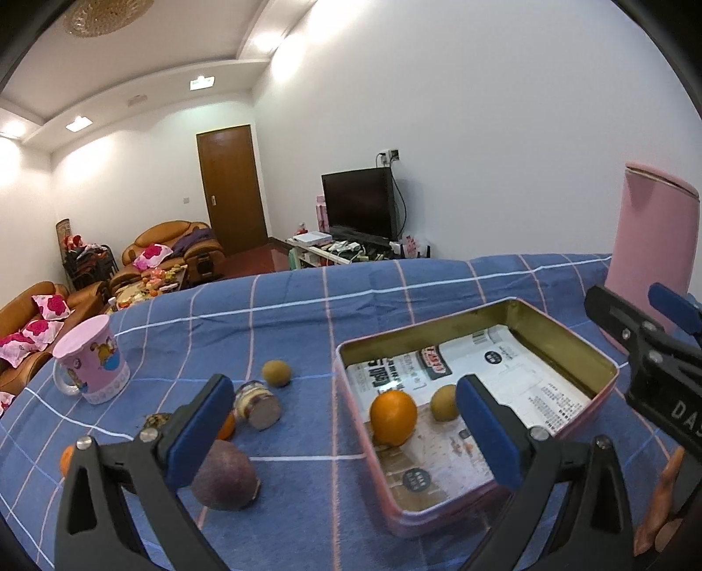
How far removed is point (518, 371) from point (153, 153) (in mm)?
4613

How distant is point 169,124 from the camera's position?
2810mm

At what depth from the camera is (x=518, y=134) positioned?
0.783 meters

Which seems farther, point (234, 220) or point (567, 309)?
point (234, 220)

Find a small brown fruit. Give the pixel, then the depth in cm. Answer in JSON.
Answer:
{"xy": [445, 402], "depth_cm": 17.7}

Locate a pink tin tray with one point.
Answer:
[607, 386]

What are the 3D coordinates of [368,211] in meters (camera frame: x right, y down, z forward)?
(0.163, -0.570, 1.647)

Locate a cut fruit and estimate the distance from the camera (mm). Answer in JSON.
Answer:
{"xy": [256, 404], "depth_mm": 187}

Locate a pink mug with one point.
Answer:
[90,360]

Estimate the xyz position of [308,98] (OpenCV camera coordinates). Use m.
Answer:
(-0.332, -1.935, 2.035)

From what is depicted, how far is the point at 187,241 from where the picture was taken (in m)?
2.986

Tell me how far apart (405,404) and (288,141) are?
10.703ft

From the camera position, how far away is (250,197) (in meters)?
3.947

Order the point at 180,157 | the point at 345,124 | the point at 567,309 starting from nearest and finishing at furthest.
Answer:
the point at 567,309, the point at 345,124, the point at 180,157

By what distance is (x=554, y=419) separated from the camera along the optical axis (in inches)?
5.85

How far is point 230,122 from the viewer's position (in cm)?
331.6

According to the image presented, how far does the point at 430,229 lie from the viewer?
144.1 centimetres

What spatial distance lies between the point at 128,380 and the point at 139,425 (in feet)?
0.349

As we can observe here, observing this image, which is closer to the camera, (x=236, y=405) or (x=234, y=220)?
(x=236, y=405)

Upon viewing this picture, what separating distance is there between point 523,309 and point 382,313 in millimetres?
155

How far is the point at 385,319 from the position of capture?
0.935 ft

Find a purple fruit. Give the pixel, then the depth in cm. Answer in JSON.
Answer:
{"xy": [224, 474], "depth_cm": 11.9}
